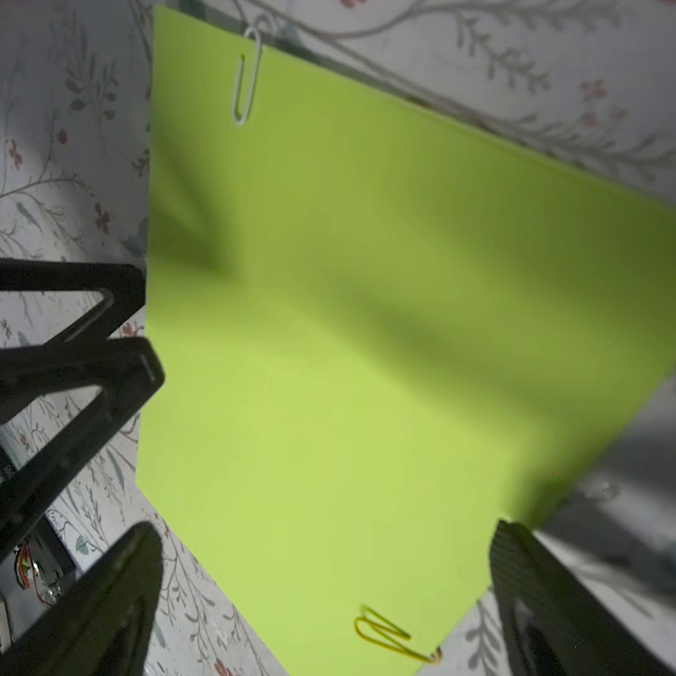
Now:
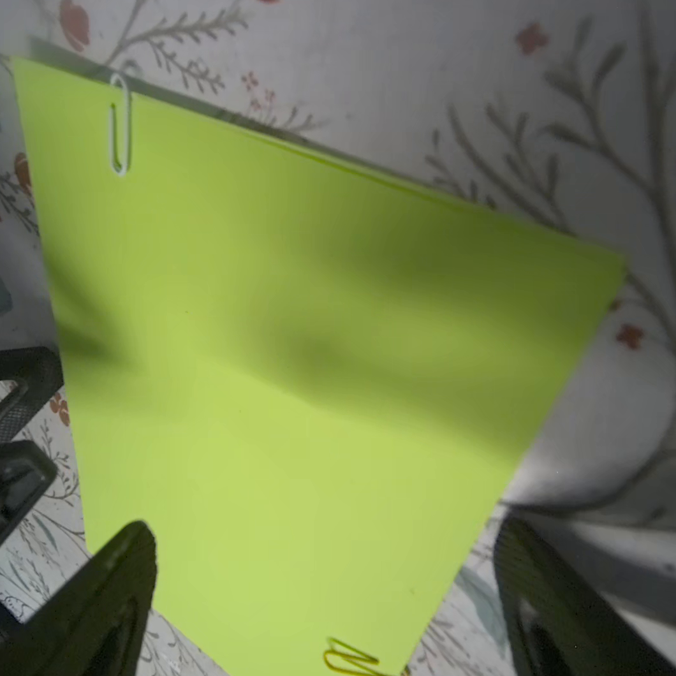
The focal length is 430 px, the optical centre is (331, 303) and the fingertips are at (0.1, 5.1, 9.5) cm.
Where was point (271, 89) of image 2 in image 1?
[623, 107]
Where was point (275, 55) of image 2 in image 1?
[649, 67]
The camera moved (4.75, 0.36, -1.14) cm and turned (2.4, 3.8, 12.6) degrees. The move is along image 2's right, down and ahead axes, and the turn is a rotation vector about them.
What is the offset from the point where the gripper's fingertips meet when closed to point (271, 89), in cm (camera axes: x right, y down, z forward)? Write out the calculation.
Same point in image 1: (623, 107)
Lens distortion: small
Without the rotation = (623, 107) rotated by (-2.4, -3.8, -12.6) degrees = (534, 83)
Parallax in x = 534 - 271 = 263 px
Pixels from centre = 534 - 331 = 203 px
Depth = (focal length * move right - pixels from centre * move ahead) / parallax = (430 * 4.75 - 203 * (-1.14)) / 263 = (2042.5 - (-231.42)) / 263 = 2273.92 / 263 = 8.6 cm
Right of the camera ~ -1.2 cm
Down from the camera ~ -4.0 cm
From the fingertips = (right, down, depth) - fingertips = (-1.2, -4.0, 8.6) - (0.1, 5.1, 9.5) = (-1.3, -9.1, -0.9) cm
Is that point where the fingertips would close? no
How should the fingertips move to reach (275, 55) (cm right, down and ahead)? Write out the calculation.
Same point in image 1: (649, 67)
Lens distortion: small
Without the rotation = (649, 67) rotated by (-2.4, -3.8, -12.6) degrees = (548, 43)
Parallax in x = 548 - 275 = 273 px
Pixels from centre = 548 - 331 = 217 px
Depth = (focal length * move right - pixels from centre * move ahead) / parallax = (430 * 4.75 - 217 * (-1.14)) / 273 = (2042.5 - (-247.38)) / 273 = 2289.88 / 273 = 8.4 cm
Right of the camera ~ -1.1 cm
Down from the camera ~ -4.5 cm
From the fingertips = (right, down, depth) - fingertips = (-1.1, -4.5, 8.4) - (0.1, 5.1, 9.5) = (-1.2, -9.6, -1.1) cm
Is that point where the fingertips would close? no
